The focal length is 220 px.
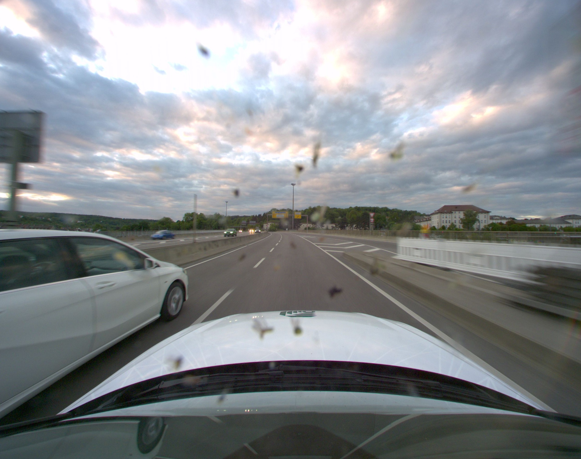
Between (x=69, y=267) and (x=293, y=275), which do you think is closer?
(x=69, y=267)

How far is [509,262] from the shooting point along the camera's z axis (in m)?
5.65

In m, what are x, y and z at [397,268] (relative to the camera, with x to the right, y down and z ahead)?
(3.08, 1.20, 6.50)

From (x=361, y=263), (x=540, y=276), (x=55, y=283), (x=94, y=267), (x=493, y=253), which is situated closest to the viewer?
(x=55, y=283)

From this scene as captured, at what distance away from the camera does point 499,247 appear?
5869 mm

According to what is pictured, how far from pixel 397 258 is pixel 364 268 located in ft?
6.42

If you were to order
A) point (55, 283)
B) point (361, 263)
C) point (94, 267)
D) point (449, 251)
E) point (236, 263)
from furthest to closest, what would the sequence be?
point (236, 263) > point (361, 263) > point (449, 251) > point (94, 267) > point (55, 283)

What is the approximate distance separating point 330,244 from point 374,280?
13979 millimetres

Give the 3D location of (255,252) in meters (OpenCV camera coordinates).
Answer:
(-2.63, 1.63, 14.66)

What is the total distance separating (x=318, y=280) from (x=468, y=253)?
15.4ft

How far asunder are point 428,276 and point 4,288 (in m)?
6.82

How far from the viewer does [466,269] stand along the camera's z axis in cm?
672

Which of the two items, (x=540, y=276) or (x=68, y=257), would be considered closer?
(x=68, y=257)

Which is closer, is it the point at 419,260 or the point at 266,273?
the point at 266,273

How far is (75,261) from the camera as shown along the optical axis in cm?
227

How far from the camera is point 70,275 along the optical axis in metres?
2.23

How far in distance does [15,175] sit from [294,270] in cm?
1645

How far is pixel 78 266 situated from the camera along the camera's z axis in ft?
7.43

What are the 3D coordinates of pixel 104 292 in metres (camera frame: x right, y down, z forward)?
(-2.11, 0.70, 2.41)

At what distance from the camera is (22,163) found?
12455 mm

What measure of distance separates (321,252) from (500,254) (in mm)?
9343

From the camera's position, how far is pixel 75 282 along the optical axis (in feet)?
7.24

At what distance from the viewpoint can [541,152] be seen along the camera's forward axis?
2565 millimetres
